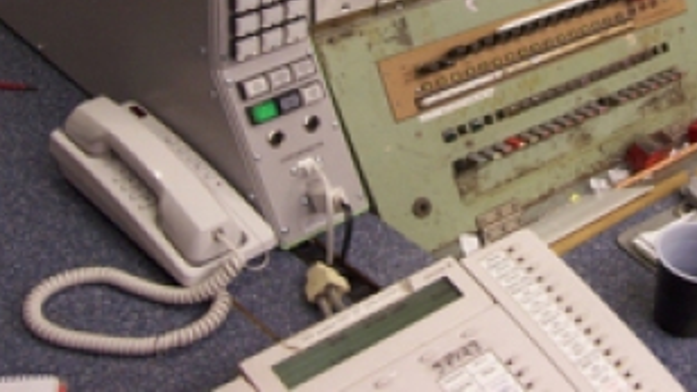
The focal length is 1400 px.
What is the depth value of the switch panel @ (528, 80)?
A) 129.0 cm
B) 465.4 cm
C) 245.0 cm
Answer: A
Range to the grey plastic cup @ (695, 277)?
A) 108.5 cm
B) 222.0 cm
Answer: A
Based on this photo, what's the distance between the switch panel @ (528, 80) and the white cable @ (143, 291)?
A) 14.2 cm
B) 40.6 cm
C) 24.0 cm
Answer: B
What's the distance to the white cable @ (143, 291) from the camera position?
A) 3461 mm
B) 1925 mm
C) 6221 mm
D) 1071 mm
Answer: D
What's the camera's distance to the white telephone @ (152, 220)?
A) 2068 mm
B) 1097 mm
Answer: B
